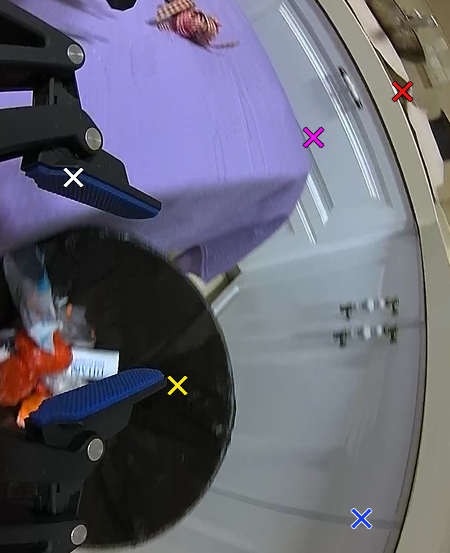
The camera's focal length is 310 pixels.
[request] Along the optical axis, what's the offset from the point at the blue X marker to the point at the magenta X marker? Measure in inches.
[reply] Roughly 20.8 inches.
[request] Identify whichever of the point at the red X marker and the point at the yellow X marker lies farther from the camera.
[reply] The point at the red X marker.
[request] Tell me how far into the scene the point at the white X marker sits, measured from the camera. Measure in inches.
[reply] Roughly 3.0 inches.
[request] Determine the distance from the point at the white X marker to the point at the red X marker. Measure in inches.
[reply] Roughly 34.6 inches.
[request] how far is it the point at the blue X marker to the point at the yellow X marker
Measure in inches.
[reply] Roughly 10.4 inches.
